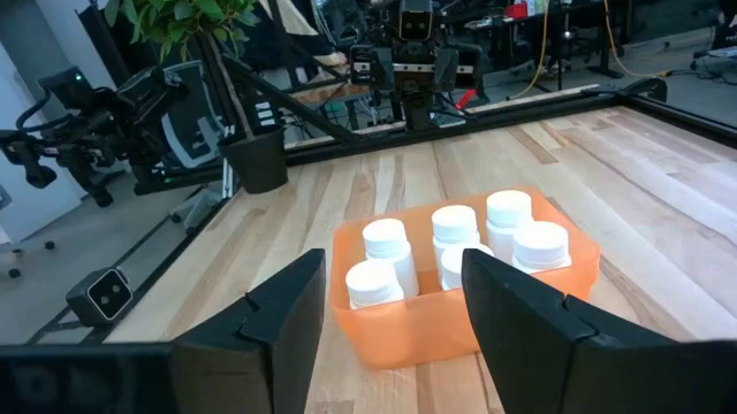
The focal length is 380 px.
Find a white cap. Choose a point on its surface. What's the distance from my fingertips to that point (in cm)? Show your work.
Where the fingertips would meet: at (403, 269), depth ≈ 10.9 cm
White cap: at (454, 217), depth ≈ 26.1 cm
Forward = object depth - fingertip depth = 26.1 - 10.9 = 15.2 cm
Right of the fingertips ≈ 5.0 cm
Down from the fingertips ≈ -1.0 cm
Straight-line distance = sqrt(forward^2 + right^2 + down^2) = sqrt(15.2^2 + 5.0^2 + (-1.0)^2) = 16.0 cm
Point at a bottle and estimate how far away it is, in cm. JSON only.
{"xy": [385, 235], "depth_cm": 26.9}
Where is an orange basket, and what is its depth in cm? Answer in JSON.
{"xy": [408, 332], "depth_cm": 25.4}
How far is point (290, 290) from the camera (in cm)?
7.7
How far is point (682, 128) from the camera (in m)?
0.54
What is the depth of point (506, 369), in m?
0.08
